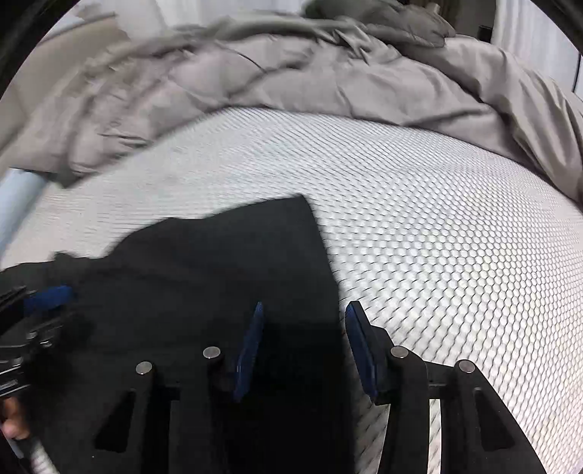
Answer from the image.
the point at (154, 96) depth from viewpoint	371 mm
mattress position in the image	(446, 234)
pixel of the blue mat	Not visible
